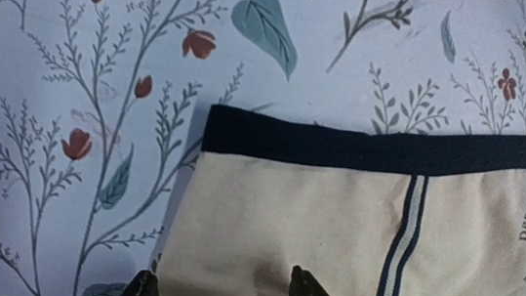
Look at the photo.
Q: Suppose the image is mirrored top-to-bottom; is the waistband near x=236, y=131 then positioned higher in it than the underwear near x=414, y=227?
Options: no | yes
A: no
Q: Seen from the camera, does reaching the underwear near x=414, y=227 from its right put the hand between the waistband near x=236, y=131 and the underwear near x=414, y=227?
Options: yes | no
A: no
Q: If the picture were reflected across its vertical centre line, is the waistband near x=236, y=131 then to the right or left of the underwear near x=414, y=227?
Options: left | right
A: right
